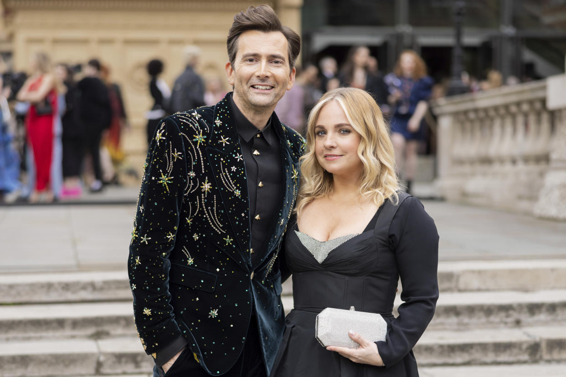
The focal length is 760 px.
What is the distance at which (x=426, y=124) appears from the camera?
637 inches

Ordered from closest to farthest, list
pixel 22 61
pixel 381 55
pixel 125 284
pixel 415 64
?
1. pixel 125 284
2. pixel 415 64
3. pixel 22 61
4. pixel 381 55

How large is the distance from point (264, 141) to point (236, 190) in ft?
0.88

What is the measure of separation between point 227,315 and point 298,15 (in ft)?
46.1

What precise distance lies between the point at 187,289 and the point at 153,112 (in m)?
9.09

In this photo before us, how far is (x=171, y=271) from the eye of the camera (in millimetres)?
2820

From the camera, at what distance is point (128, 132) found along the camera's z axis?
14922 millimetres

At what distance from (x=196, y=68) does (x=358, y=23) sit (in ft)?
25.2

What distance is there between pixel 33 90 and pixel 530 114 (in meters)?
6.48

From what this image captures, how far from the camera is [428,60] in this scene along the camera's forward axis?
1838 cm

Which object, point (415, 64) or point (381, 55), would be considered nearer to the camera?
point (415, 64)

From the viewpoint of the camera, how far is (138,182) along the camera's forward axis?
49.4ft

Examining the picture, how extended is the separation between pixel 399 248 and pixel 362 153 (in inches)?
15.0

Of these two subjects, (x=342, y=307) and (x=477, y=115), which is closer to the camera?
(x=342, y=307)

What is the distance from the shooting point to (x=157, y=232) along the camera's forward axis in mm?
2719

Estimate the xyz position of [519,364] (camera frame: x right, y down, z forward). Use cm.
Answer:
(161, 120, 520)

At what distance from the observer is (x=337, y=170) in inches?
111

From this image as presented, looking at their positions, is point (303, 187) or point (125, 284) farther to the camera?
point (125, 284)

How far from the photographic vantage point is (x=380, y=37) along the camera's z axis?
18.1m

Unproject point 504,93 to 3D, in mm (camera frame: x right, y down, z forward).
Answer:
(2847, -1223, 9836)

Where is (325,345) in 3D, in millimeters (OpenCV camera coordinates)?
(148, 545, 2654)

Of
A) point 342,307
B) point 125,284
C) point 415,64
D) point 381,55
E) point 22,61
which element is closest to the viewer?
point 342,307

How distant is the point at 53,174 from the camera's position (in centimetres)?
1088
